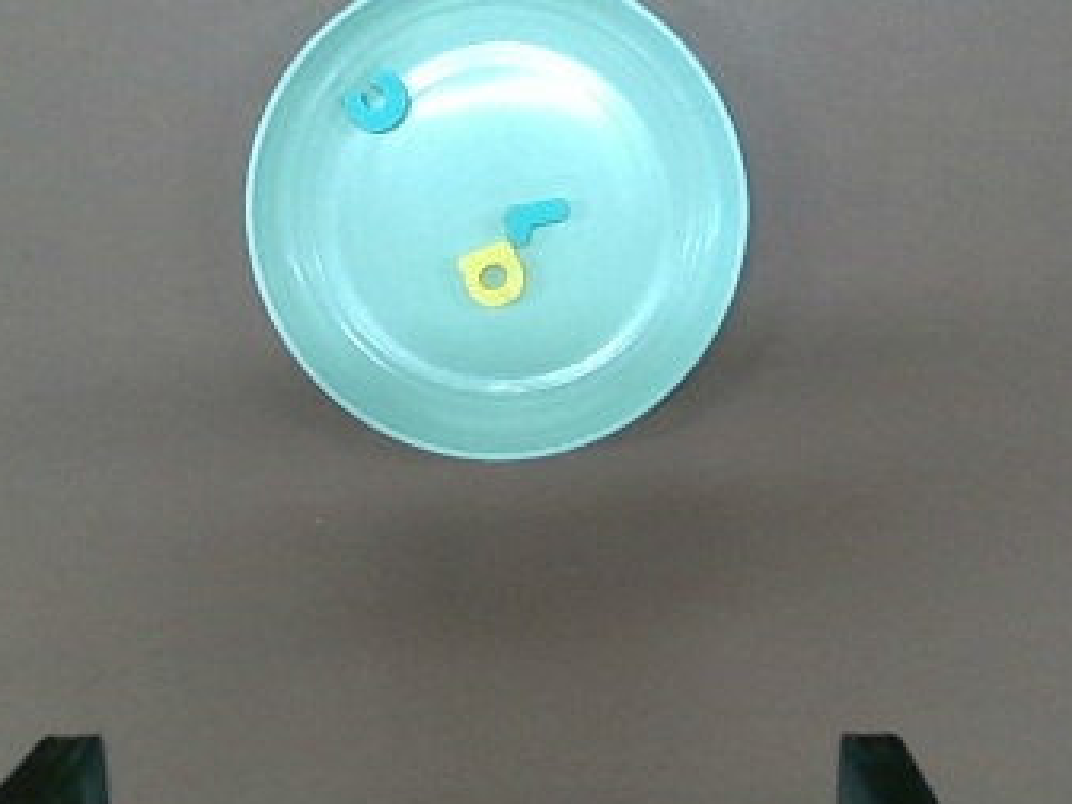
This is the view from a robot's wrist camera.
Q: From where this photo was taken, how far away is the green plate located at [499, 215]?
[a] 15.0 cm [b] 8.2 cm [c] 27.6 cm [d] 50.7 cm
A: d
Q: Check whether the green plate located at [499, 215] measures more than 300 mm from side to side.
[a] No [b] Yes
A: a
